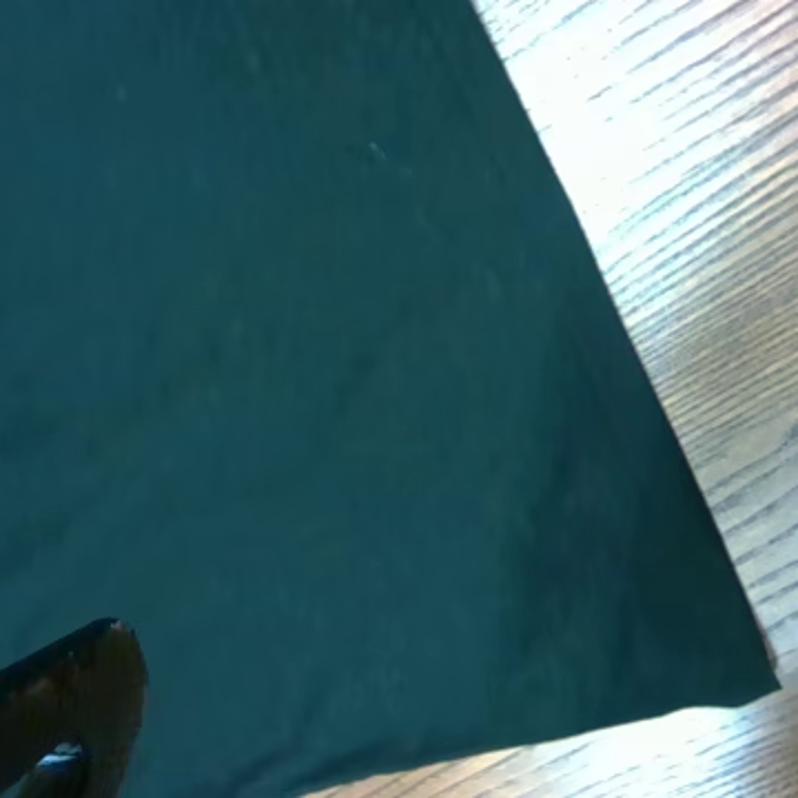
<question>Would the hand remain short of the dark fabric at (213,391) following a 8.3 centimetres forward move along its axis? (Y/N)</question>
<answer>Y</answer>
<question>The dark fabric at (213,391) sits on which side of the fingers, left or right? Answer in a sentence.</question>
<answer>For alignment with the dark fabric at (213,391), the direction of travel is left.</answer>
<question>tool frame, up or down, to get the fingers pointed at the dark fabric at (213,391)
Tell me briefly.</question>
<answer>Go down.</answer>
